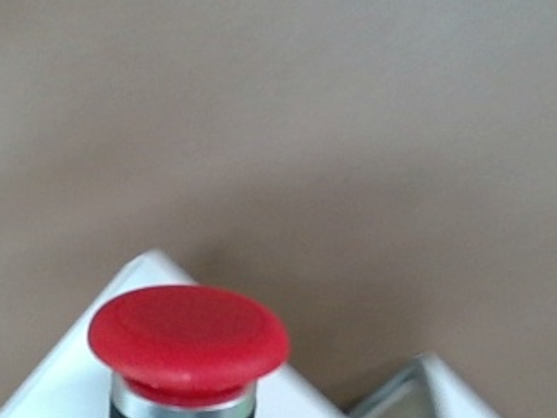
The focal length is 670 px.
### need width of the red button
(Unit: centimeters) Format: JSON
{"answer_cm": 3.8}

